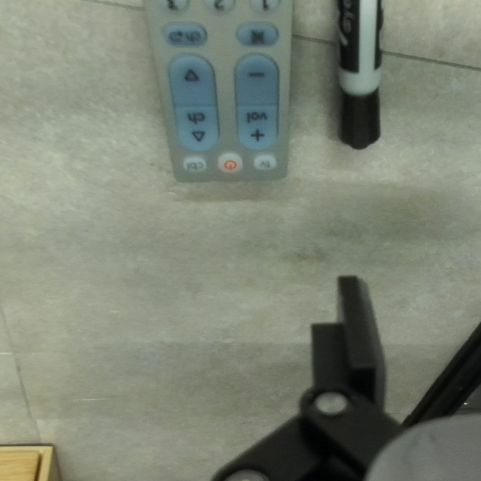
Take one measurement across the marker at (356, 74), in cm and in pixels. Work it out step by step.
Actual size ~ 1.5 cm
Edge pixels: (338, 74), (379, 74)
Size in the image = 379 - 338 = 41 px
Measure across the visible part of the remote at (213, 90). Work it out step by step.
Actual size ~ 4.6 cm
Edge pixels: (160, 90), (289, 90)
Size in the image = 289 - 160 = 129 px
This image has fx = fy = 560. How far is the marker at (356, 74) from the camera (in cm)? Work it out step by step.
Distance from the camera = focal length * actual size / size in the image = 560 * 1.5 / 41 = 20.5 cm
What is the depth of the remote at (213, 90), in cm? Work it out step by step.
Distance from the camera = focal length * actual size / size in the image = 560 * 4.6 / 129 = 20.0 cm
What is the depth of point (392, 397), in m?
0.451
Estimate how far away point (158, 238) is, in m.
0.283
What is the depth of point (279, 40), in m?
0.188
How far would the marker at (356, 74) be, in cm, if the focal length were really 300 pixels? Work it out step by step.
Distance from the camera = focal length * actual size / size in the image = 300 * 1.5 / 41 = 11.0 cm
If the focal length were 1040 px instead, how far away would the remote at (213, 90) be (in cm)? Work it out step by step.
Distance from the camera = focal length * actual size / size in the image = 1040 * 4.6 / 129 = 37.1 cm
